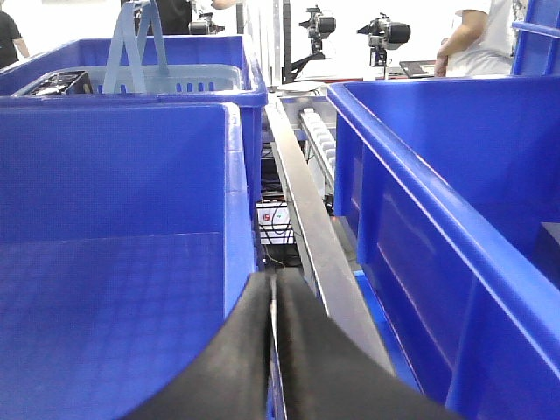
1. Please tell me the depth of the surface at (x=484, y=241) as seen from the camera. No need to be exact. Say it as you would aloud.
two hundred eight millimetres
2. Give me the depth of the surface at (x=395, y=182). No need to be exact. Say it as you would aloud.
three hundred forty-three millimetres
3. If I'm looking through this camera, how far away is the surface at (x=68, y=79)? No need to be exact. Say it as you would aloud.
five hundred fifty-two millimetres
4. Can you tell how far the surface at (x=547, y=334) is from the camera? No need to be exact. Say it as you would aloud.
one hundred sixty millimetres
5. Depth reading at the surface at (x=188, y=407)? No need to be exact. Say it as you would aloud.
sixty-two millimetres
